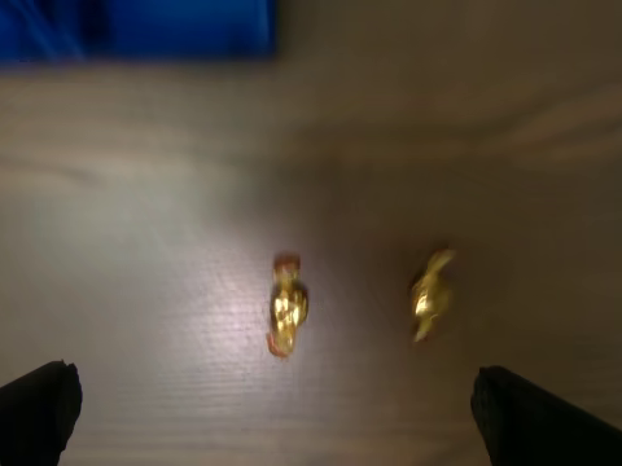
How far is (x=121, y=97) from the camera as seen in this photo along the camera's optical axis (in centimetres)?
24.0

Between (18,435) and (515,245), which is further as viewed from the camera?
(515,245)

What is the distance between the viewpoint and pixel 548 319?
0.279 metres

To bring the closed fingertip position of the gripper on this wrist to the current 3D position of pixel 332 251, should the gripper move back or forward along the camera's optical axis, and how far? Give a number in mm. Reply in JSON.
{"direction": "forward", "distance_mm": 162}

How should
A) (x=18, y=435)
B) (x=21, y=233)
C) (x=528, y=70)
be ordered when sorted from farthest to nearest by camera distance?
(x=528, y=70), (x=21, y=233), (x=18, y=435)

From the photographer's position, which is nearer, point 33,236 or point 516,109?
point 33,236

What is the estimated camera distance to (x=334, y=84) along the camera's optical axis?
25.1 centimetres

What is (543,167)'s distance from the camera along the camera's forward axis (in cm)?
27.0

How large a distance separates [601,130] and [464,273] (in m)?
0.120

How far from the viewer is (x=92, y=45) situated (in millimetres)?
216

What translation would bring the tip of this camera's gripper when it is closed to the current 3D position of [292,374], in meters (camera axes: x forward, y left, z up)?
(0.168, 0.005, -0.058)

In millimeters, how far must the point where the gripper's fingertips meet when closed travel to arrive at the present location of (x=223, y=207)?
166

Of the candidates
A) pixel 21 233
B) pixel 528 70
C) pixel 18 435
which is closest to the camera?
pixel 18 435

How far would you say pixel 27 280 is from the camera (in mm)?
245

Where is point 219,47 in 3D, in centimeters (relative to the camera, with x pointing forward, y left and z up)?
(23.5, 5.1, 10.4)

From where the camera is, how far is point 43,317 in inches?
9.75

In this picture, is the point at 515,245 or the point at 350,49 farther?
the point at 515,245

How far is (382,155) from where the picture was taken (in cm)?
25.8

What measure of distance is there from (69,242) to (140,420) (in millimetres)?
120

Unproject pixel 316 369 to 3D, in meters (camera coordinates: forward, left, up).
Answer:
(0.268, -0.003, -0.086)

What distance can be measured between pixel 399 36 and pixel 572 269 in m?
0.180

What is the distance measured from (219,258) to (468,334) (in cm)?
16.4

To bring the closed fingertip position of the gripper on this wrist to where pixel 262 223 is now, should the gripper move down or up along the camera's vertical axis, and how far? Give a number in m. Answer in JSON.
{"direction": "up", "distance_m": 0.037}

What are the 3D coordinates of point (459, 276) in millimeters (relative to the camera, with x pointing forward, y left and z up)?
(271, -92, -27)

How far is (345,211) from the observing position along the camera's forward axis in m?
0.260

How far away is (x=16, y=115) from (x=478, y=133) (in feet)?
0.898
